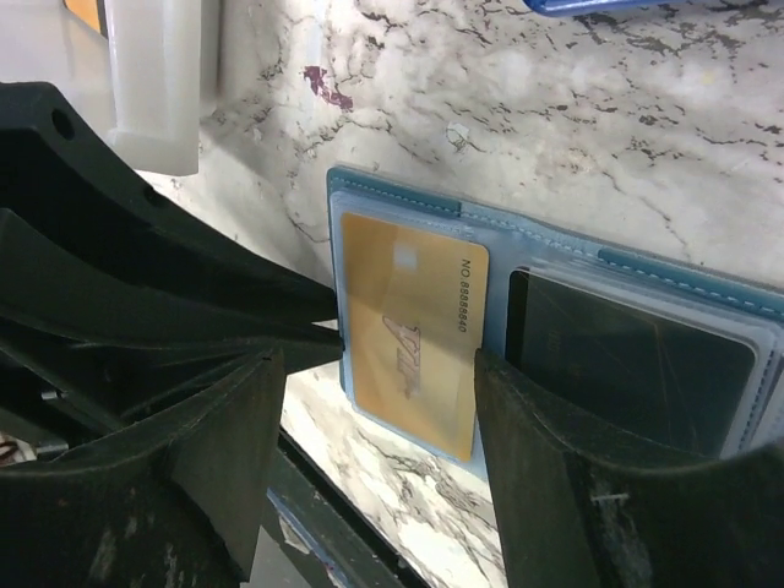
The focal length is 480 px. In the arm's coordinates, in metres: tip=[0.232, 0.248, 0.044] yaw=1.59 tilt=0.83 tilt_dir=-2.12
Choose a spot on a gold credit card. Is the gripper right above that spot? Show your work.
Gold credit card: pixel (414, 282)
Going straight down, the gripper lands at: (416, 336)
Offset right in the picture ≈ -0.001 m
Offset up in the picture ≈ 0.020 m
Picture right, in the arm's axes = (cos(yaw), sin(yaw)) = (cos(1.59), sin(1.59)) = (-0.019, 1.000)
Picture up, in the arm's axes = (-sin(yaw), cos(yaw)) = (-1.000, -0.019)
Move = offset right × picture right + offset up × picture up = -0.001 × (-0.019, 1.000) + 0.020 × (-1.000, -0.019) = (-0.020, -0.001) m
Target = tip + move = (0.232, 0.248) + (-0.020, -0.001) = (0.212, 0.247) m
Length of the move = √((-0.020)² + (-0.001)²) = 0.02002 m
Lined up (within 0.02 m)? 0.02002 ≥ 0.02, so no
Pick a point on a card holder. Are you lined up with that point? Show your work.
Card holder: pixel (698, 325)
Going straight down, the gripper lands at: (416, 336)
Offset right in the picture ≈ 0.078 m
Offset up in the picture ≈ 0.032 m
Picture right, in the arm's axes = (cos(yaw), sin(yaw)) = (cos(1.59), sin(1.59)) = (-0.019, 1.000)
Picture up, in the arm's axes = (-sin(yaw), cos(yaw)) = (-1.000, -0.019)
Move = offset right × picture right + offset up × picture up = 0.078 × (-0.019, 1.000) + 0.032 × (-1.000, -0.019) = (-0.033, 0.077) m
Target = tip + move = (0.232, 0.248) + (-0.033, 0.077) = (0.199, 0.325) m
Length of the move = √((-0.033)² + 0.077²) = 0.084 m
Lined up (within 0.02 m)? 0.084 ≥ 0.02, so no
